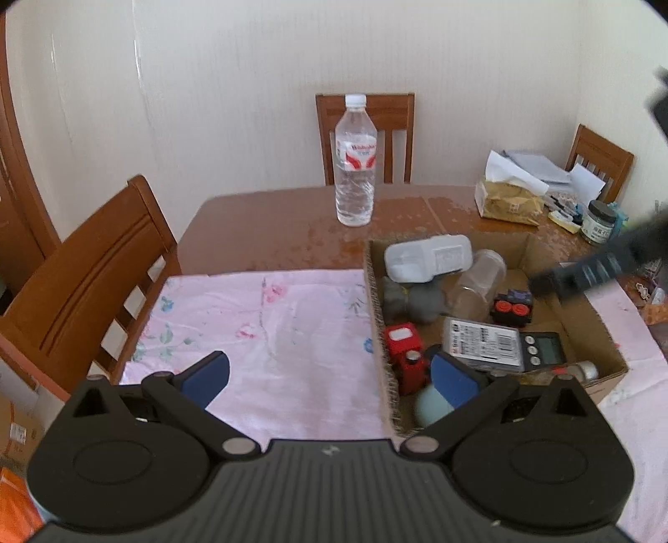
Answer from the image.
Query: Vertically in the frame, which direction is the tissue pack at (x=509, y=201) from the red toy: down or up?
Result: up
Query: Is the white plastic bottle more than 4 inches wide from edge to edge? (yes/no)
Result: No.
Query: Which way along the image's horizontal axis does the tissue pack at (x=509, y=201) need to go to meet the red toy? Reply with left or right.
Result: left
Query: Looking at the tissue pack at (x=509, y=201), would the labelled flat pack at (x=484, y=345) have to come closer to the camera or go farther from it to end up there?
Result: farther
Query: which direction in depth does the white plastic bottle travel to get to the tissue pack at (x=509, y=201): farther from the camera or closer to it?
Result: farther
